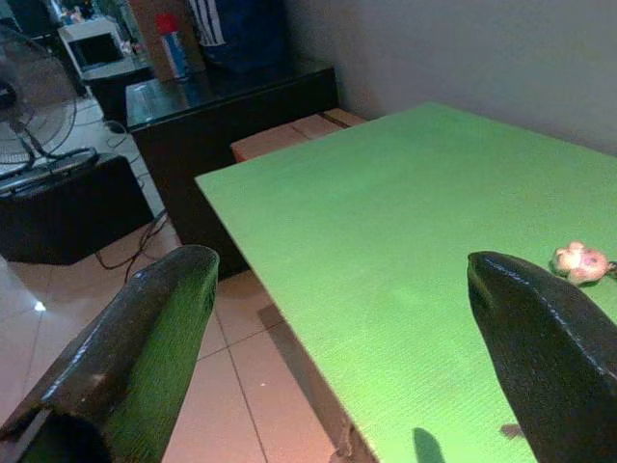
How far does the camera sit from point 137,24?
3.296 feet

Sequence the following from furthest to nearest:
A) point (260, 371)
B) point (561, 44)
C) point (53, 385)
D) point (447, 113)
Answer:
point (260, 371)
point (447, 113)
point (561, 44)
point (53, 385)

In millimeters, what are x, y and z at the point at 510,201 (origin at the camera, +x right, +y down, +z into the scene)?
(212, -34, 413)

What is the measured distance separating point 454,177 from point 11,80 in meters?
1.259

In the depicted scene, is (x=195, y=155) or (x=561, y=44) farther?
(x=195, y=155)

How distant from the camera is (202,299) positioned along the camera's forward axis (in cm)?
9.0

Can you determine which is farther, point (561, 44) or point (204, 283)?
point (561, 44)

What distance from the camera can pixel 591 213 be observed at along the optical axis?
1.239ft

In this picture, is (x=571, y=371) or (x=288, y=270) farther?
(x=288, y=270)

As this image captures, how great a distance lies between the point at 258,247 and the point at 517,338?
1.120 ft

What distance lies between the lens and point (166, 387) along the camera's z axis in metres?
0.072

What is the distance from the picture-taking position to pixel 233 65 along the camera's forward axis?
1.024 meters

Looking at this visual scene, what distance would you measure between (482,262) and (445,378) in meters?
0.201

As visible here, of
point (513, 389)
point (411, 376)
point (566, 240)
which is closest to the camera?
point (513, 389)

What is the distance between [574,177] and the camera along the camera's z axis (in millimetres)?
432

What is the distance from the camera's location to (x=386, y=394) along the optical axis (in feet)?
0.845

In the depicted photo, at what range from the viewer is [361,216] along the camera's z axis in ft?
1.407

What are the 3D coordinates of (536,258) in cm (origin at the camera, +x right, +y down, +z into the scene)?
(19.7, 2.2, 33.9)

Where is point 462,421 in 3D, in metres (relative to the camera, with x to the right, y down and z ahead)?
(0.092, 0.116, 0.238)

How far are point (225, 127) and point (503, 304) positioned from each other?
0.871 meters

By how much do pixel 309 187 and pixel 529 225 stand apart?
0.821 ft

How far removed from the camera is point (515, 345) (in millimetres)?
79

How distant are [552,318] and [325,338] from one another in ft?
0.802
